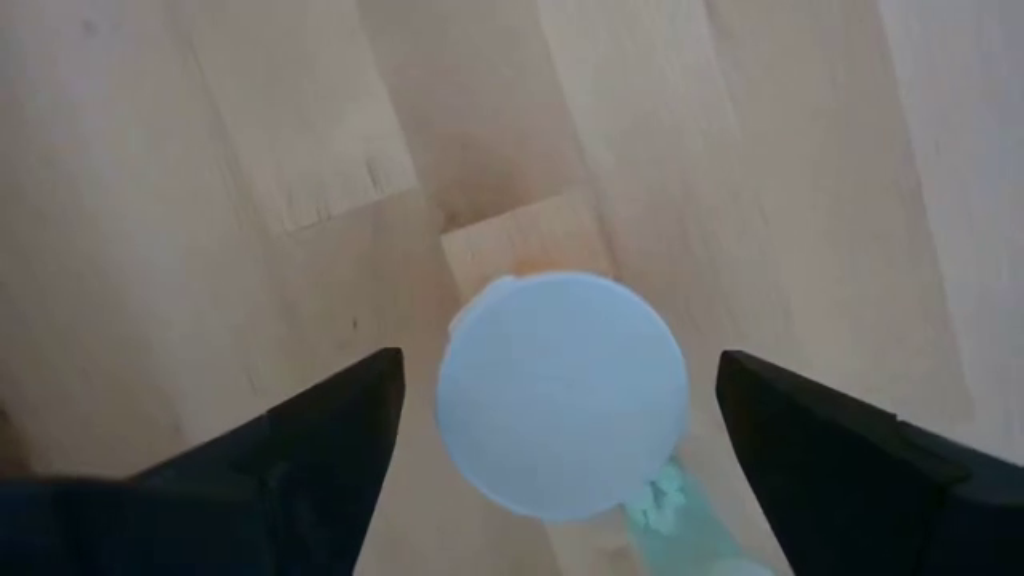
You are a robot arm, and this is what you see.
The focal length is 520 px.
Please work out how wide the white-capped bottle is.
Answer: 43 mm.
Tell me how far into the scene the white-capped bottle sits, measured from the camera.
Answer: 89 mm.
